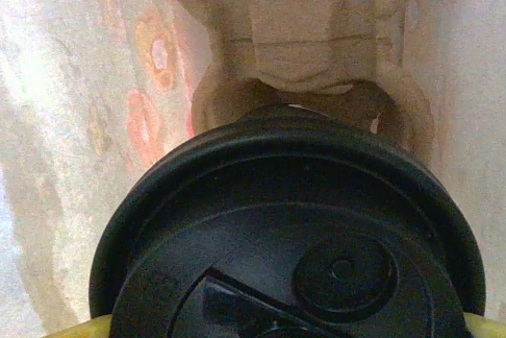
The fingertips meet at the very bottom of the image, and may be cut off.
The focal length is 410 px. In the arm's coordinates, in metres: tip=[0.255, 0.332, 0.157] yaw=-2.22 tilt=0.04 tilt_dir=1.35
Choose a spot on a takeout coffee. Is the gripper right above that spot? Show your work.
Takeout coffee: at (285, 291)
Going straight down, the gripper lands at: (287, 337)
Offset right in the image ≈ 0.000 m
Offset up in the image ≈ 0.018 m
Image right, in the arm's axes = (cos(yaw), sin(yaw)) = (cos(-2.22), sin(-2.22)) = (-0.605, -0.797)
Image up, in the arm's axes = (-sin(yaw), cos(yaw)) = (0.797, -0.605)
Move = offset right × image right + offset up × image up = 0.000 × (-0.605, -0.797) + 0.018 × (0.797, -0.605) = (0.014, -0.011) m
Goal = tip + move = (0.255, 0.332) + (0.014, -0.011) = (0.269, 0.321) m
Length of the move = √(0.014² + (-0.011)²) = 0.018 m
Lined up (within 0.02 m)? 0.018 < 0.02, so yes
